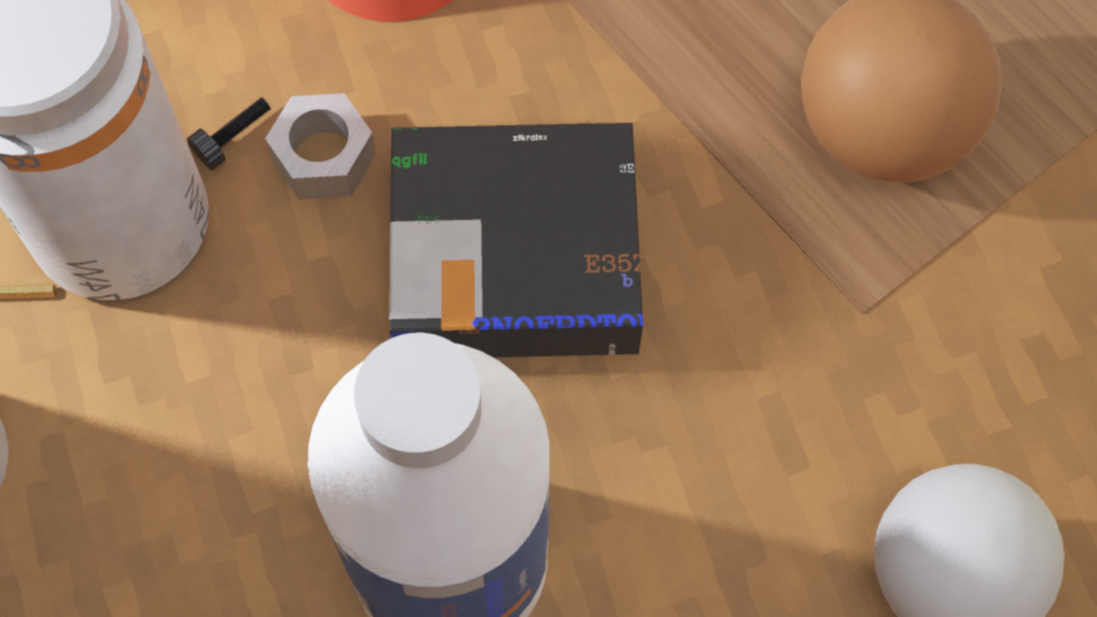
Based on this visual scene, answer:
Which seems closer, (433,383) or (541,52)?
(433,383)

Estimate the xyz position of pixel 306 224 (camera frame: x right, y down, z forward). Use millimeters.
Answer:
(-85, -29, 599)

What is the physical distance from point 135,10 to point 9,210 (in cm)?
13.2

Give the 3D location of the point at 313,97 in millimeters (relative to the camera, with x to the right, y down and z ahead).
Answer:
(-82, -74, 599)

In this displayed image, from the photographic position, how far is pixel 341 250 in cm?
59.6

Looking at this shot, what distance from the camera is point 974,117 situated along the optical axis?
1.835 feet

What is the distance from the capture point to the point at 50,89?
0.468m

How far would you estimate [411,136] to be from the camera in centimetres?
58.1

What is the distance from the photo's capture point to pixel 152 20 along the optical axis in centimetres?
63.0

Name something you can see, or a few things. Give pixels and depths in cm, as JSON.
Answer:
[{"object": "box", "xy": [517, 238], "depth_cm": 56.7}, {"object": "bottle", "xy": [434, 482], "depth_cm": 42.0}]

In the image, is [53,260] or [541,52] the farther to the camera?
[541,52]

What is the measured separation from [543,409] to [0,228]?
201 mm

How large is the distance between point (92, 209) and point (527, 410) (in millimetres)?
161

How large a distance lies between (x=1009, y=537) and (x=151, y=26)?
353 mm

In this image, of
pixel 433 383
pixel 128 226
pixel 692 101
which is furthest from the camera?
pixel 692 101

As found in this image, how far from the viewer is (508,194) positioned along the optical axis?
0.573m

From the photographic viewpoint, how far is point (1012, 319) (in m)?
0.587

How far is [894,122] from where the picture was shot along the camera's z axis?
1.818ft
